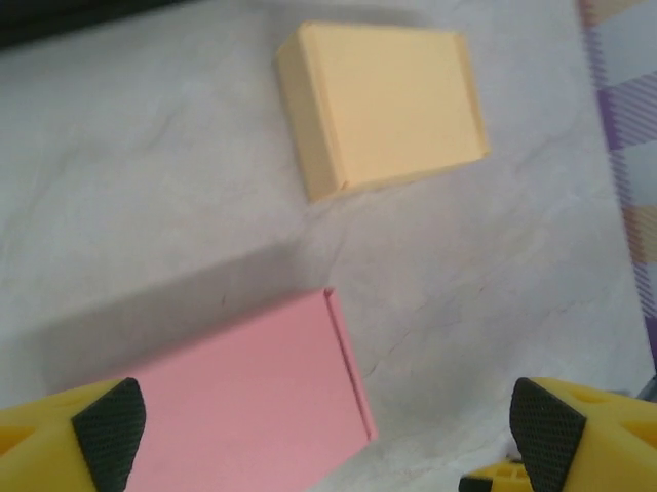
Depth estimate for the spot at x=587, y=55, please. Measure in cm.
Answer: 50.9
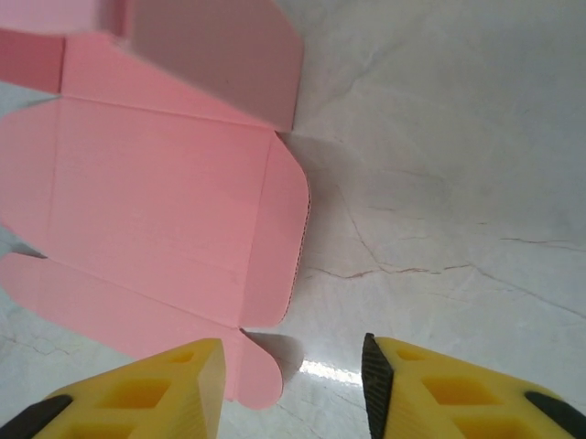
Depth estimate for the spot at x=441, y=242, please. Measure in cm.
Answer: 14.8
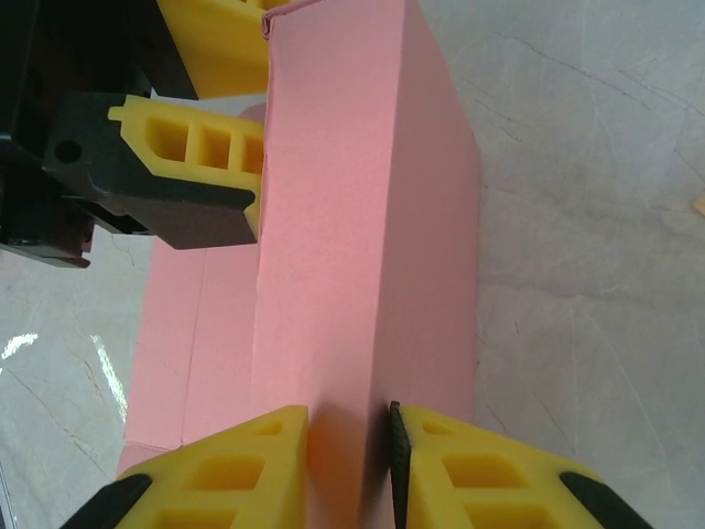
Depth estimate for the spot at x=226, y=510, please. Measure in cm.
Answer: 5.7
